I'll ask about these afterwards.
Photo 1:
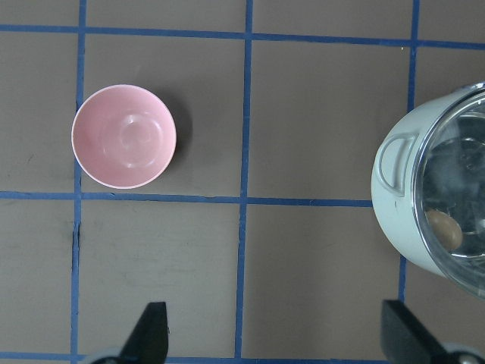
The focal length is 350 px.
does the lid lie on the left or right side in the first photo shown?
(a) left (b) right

(b) right

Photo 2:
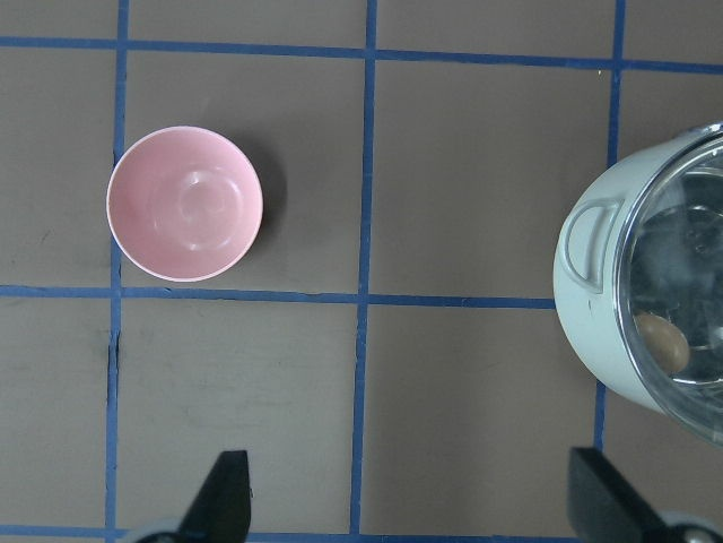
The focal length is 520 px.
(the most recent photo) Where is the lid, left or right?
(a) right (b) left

(a) right

